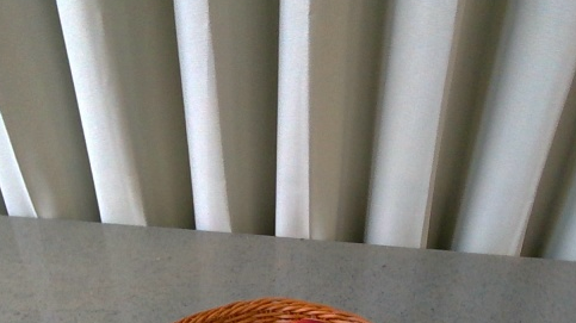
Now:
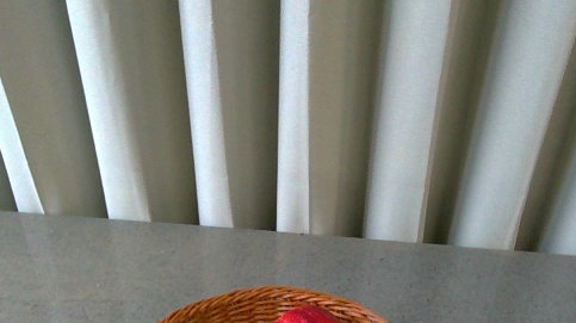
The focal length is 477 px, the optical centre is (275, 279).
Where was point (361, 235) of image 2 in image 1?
[363, 240]
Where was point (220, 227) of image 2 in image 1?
[217, 231]
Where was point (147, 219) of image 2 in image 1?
[142, 224]
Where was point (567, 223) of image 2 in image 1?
[574, 228]
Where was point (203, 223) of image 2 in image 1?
[200, 228]
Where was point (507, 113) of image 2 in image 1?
[514, 116]
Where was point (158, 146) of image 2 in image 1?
[153, 148]
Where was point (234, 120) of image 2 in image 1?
[231, 123]
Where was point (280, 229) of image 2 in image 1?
[280, 234]
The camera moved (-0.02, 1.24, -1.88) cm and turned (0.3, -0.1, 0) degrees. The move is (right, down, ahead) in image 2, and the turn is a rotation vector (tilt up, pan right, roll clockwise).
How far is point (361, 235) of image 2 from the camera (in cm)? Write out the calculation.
In image 1: (363, 240)
Lens distortion: small
Without the rotation = (363, 240) rotated by (-0.3, 0.1, 0) degrees = (364, 243)
Shift in y = 243 - 235 = 8 px, too small to triangulate
Depth ≈ 73.3 cm
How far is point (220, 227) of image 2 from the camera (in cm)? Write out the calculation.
In image 1: (217, 231)
Lens distortion: small
Without the rotation = (217, 231) rotated by (-0.3, 0.1, 0) degrees = (218, 234)
Shift in y = 234 - 227 = 7 px, too small to triangulate
Depth ≈ 71.6 cm
